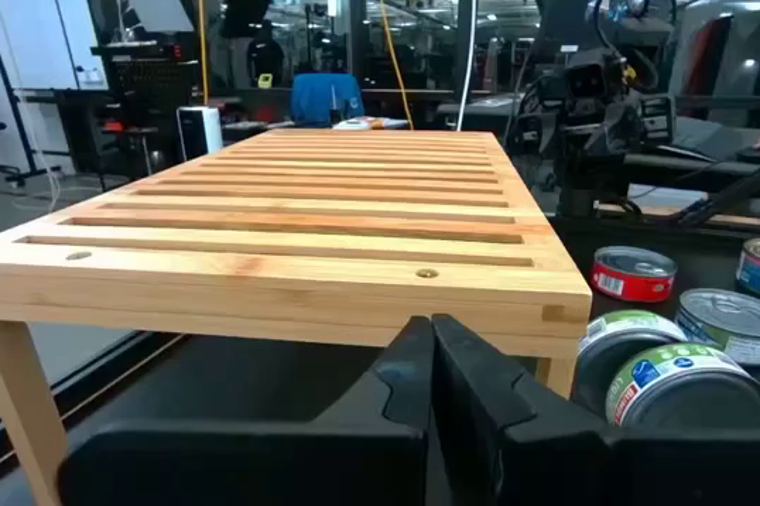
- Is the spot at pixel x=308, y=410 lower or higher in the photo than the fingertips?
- The spot at pixel x=308, y=410 is lower in the photo.
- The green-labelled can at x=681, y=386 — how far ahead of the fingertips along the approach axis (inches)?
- About 4.6 inches.
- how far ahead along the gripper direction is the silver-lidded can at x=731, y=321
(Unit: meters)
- 0.258 meters more.
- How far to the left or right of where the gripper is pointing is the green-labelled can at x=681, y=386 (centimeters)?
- I'd say 15.4 centimeters to the right.
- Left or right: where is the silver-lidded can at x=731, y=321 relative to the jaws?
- Easy: right.
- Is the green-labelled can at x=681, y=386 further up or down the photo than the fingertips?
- In the photo, the green-labelled can at x=681, y=386 appears further down.
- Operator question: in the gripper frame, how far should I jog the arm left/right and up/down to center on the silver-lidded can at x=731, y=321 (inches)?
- The gripper should go 11.4 inches to the right and 5.3 inches down.
